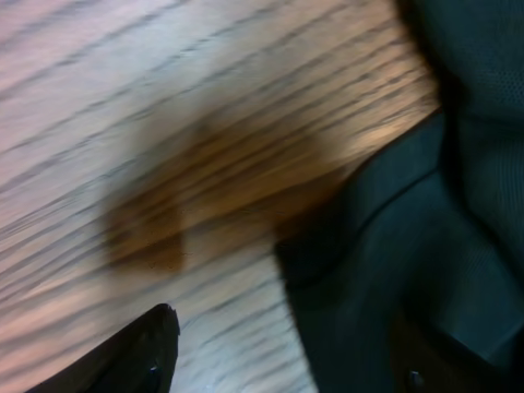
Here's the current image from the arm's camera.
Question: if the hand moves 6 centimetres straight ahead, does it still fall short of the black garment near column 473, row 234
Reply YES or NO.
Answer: NO

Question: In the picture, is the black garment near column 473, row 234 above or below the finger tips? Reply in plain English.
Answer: The black garment near column 473, row 234 appears above the finger tips in the picture.

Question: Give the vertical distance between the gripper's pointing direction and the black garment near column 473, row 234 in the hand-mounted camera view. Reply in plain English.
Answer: In the eye-in-hand camera, the up/down gap between the gripper's aim and the black garment near column 473, row 234 is 1.4 centimetres up.

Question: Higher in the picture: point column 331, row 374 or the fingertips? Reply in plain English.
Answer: In the picture, the fingertips appear higher than point column 331, row 374.

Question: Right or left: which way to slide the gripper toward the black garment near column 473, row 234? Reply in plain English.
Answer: With respect to the fingers, the black garment near column 473, row 234 is located on the right.

